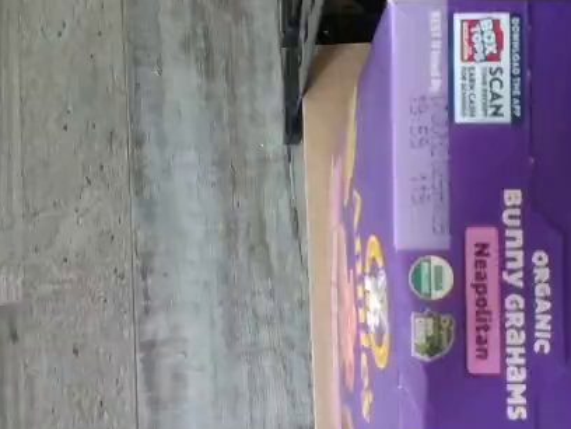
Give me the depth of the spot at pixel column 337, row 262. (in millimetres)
300

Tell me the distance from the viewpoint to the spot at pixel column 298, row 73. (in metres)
0.401

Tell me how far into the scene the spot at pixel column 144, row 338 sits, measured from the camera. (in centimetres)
44.8

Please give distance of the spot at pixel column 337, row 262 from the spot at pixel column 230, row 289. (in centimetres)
16.4

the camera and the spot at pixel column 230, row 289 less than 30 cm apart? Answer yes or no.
No.

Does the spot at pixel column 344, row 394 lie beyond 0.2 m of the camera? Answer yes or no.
Yes.

